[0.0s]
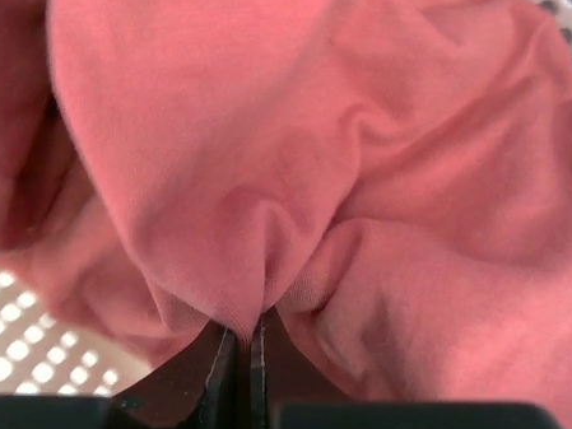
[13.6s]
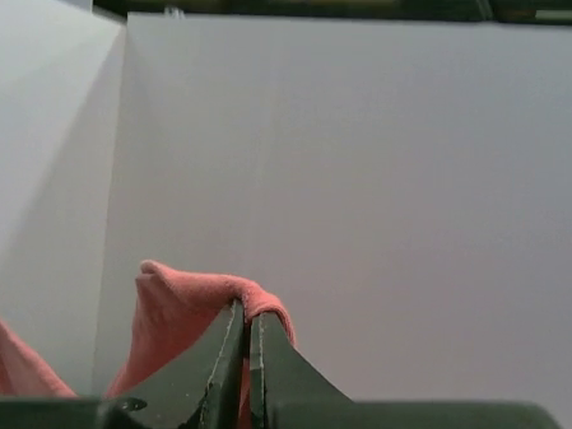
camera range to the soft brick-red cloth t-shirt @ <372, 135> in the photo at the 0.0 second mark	0.155 metres
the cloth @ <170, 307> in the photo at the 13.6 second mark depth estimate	0.183 metres
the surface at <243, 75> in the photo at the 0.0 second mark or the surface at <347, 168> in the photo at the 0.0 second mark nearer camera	the surface at <243, 75> in the photo at the 0.0 second mark
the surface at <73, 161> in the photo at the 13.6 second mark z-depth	1.060 metres
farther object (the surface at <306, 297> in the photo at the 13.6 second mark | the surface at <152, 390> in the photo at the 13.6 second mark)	the surface at <306, 297> in the photo at the 13.6 second mark
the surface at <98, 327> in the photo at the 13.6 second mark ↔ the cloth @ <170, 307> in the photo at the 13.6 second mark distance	1.139 metres
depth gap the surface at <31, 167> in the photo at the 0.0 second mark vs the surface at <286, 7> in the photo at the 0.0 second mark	0.027 metres
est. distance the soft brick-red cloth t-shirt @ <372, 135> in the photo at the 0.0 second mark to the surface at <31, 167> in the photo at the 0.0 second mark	0.105 metres
